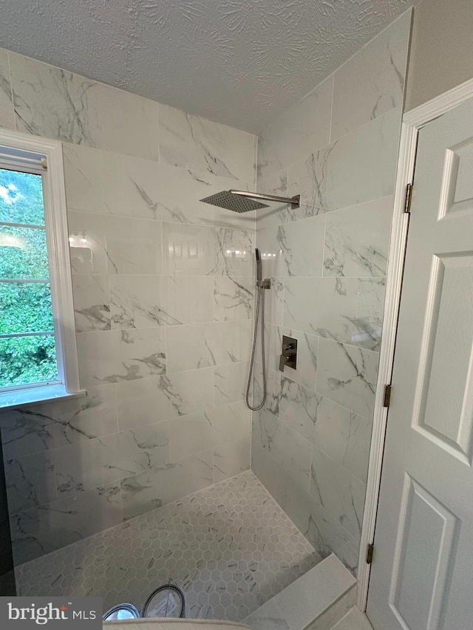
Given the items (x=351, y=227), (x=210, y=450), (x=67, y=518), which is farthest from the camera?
(x=210, y=450)

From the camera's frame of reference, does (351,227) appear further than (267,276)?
No

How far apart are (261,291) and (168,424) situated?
110 cm

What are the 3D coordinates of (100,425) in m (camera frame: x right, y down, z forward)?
(-0.80, 0.65, 1.45)

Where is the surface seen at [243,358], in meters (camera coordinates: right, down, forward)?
(0.05, 0.33, 1.87)

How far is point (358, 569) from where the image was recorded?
3.89ft

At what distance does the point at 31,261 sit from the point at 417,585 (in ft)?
7.31

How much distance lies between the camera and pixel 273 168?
1.59 metres

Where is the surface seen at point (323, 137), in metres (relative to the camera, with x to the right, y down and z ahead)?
(0.44, -0.90, 1.25)

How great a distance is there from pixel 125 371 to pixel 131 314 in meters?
0.34

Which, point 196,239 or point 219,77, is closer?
point 219,77

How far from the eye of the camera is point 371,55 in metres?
1.00

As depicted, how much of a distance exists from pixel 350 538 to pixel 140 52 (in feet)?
8.03

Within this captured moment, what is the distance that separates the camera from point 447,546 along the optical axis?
2.74 ft

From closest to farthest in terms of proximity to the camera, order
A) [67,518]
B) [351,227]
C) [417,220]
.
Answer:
[417,220], [351,227], [67,518]

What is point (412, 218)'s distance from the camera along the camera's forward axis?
3.05 feet

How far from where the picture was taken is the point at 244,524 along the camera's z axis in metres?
1.61

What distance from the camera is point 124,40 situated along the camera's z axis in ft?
3.31

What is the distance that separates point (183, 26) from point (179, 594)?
8.24ft

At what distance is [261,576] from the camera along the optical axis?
4.33 feet

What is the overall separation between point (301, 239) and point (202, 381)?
1.13 meters

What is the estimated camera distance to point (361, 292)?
1.12m
